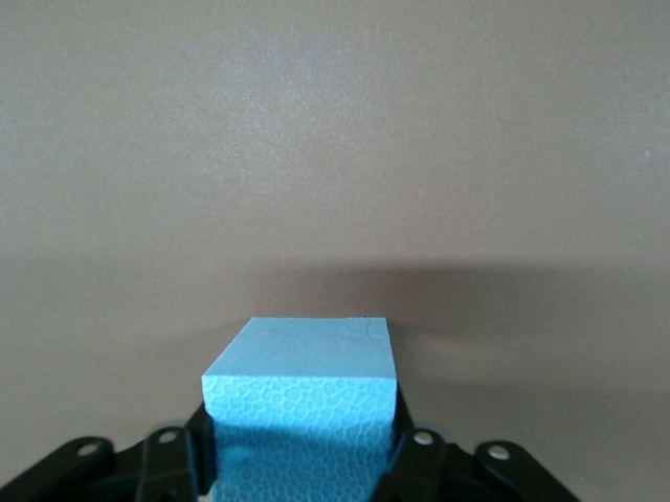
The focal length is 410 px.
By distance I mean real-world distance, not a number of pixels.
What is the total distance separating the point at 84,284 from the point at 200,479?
11.3 cm

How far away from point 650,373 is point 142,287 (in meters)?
0.225

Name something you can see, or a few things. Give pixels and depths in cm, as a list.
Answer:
- blue block [304, 413]: 12.5 cm

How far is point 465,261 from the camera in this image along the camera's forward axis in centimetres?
17.1

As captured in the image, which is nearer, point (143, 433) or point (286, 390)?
point (286, 390)

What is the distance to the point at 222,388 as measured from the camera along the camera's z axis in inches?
4.91

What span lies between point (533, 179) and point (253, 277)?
125mm

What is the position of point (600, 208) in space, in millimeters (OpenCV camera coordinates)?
(108, -18, 165)

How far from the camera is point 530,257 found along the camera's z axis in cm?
16.9

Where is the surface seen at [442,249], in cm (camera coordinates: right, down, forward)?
(4.4, -0.1, 17.1)

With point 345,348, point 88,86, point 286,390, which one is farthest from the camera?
point 88,86

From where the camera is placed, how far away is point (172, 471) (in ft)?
0.321

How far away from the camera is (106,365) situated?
0.189m

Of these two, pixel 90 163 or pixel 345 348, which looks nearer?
pixel 345 348

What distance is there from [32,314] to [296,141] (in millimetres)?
148

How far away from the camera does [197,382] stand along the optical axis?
0.186m

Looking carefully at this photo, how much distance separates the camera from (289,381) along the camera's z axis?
0.408 ft

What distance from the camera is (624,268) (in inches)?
6.58
